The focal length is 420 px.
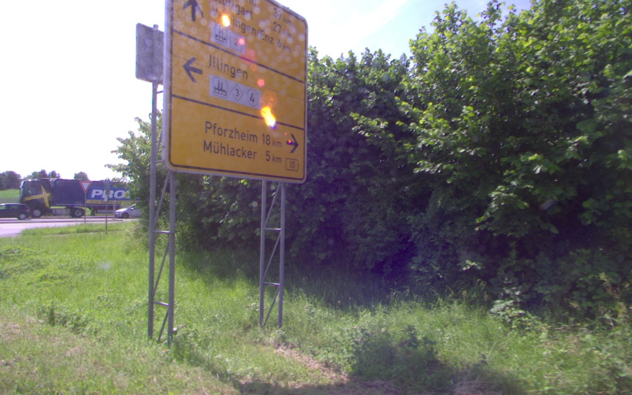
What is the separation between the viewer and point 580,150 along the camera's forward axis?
539 cm

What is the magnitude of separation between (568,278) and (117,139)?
15063 mm

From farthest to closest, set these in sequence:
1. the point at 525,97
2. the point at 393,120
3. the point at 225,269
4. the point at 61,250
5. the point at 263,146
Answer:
the point at 61,250, the point at 225,269, the point at 393,120, the point at 525,97, the point at 263,146

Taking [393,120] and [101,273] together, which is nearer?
[393,120]

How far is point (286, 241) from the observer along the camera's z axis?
1035 centimetres

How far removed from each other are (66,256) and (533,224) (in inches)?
460

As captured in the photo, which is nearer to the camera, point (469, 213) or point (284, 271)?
point (469, 213)

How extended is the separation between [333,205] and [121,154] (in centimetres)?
1001

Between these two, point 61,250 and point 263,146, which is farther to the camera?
point 61,250

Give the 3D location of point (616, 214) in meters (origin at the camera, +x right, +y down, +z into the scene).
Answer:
(4.61, 0.25, 6.44)

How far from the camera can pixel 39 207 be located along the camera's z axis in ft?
143

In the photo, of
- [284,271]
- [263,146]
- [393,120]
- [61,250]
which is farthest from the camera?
[61,250]

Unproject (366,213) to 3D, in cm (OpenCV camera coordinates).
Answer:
(100, 31, 836)

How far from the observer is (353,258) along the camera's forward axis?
28.6 ft

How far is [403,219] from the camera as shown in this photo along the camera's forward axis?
820 centimetres

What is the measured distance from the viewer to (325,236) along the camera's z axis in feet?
29.3

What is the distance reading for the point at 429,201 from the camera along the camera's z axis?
854 cm

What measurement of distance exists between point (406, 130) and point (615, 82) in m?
3.65

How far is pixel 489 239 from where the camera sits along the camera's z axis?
754cm

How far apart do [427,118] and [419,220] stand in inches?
73.4

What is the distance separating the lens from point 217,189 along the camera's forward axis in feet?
33.1

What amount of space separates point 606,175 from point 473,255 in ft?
7.51

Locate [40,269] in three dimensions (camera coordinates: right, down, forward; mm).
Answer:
(-6759, 1700, 10327)
